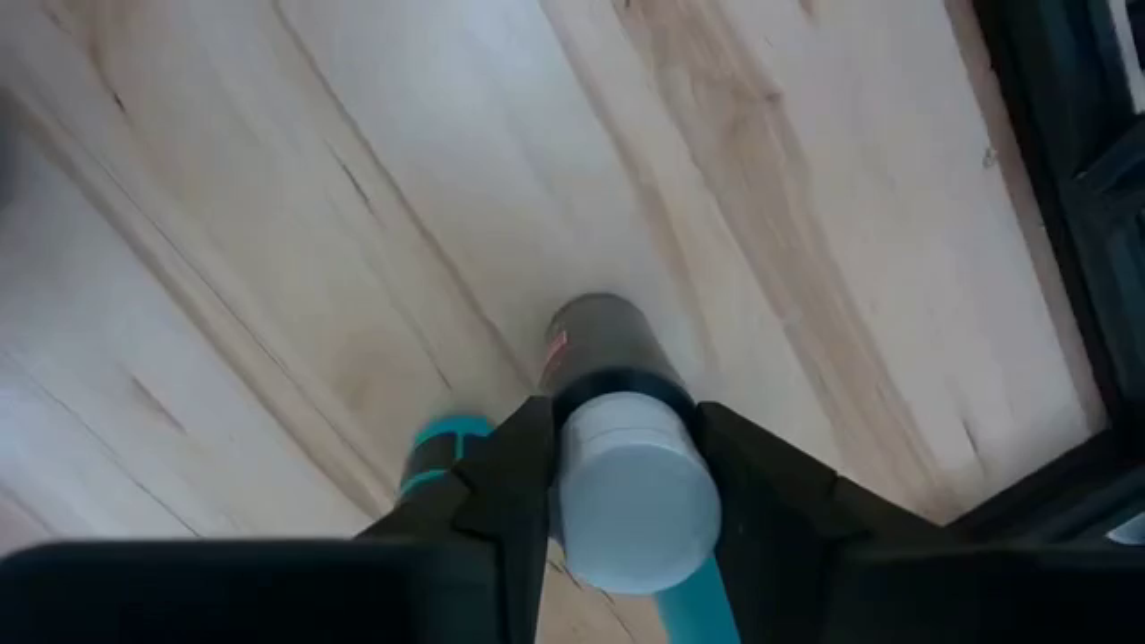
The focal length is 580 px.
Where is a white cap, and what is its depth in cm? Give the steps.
Position in the image: (637, 498)
Edge pixels: (639, 394), (639, 593)
Span in pixels = 593 - 394 = 199 px
True span ~ 3.1 cm
Distance = focal length * true span / span in pixels = 580 * 3.1 / 199 = 9.0 cm
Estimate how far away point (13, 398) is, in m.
0.167
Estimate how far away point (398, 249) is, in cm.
17.0
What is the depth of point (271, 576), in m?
0.035
